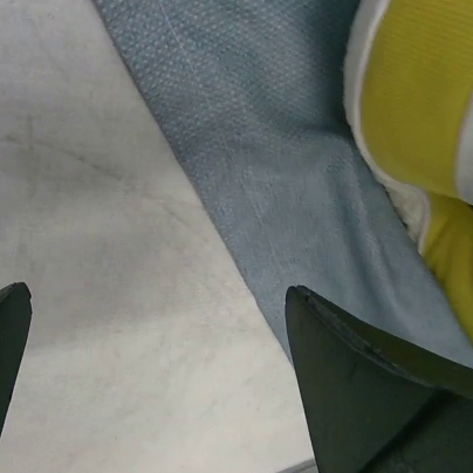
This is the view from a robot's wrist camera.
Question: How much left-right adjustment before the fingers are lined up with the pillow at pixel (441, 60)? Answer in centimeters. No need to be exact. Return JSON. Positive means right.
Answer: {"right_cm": 9}

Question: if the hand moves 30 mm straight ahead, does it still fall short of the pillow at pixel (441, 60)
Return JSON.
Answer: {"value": true}

